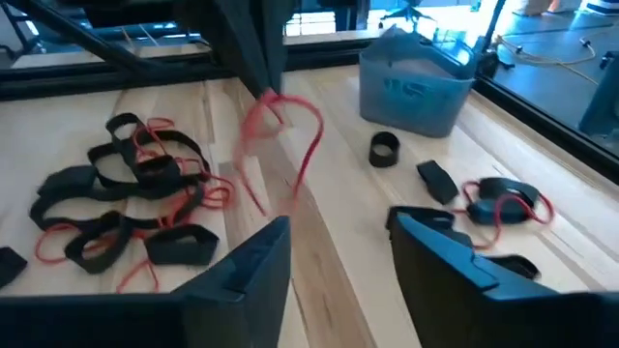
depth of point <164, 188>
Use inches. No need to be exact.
12 in.
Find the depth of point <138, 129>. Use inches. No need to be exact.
I'd say 14 in.
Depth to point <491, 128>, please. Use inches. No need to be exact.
Roughly 16 in.
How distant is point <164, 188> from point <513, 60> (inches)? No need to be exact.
Just about 132 in.
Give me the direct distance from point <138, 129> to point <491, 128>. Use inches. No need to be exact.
Close to 17 in.
